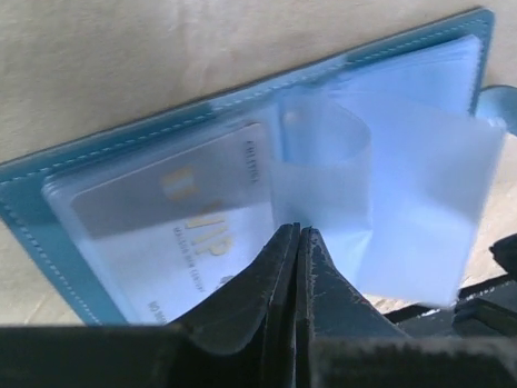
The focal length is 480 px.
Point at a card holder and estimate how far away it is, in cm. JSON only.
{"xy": [339, 147], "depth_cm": 15.1}
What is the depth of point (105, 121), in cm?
11.9
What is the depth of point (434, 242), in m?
0.174
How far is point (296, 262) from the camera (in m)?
0.118
